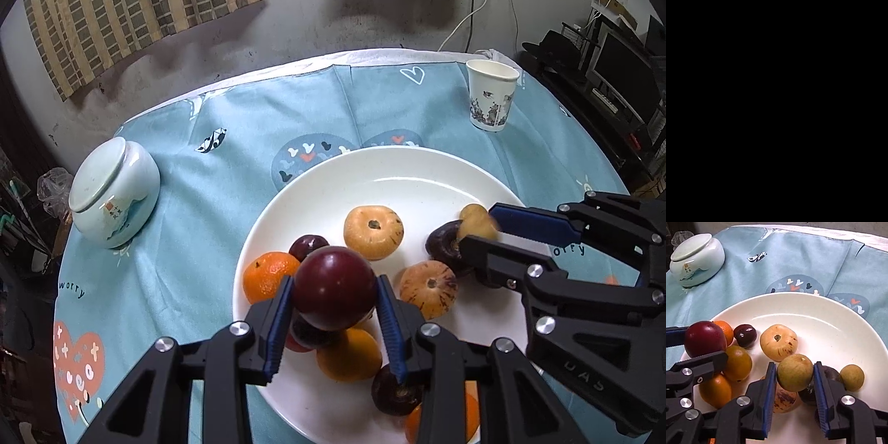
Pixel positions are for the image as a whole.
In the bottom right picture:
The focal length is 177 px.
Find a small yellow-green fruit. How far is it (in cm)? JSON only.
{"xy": [795, 375], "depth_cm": 10.6}
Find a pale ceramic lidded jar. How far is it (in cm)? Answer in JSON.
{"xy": [697, 265], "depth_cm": 30.5}
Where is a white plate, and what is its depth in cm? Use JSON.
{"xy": [870, 331], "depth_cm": 19.0}
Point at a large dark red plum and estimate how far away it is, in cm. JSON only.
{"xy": [704, 336], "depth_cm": 13.5}
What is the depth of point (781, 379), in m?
0.11
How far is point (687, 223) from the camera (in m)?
1.12
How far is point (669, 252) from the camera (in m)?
1.21
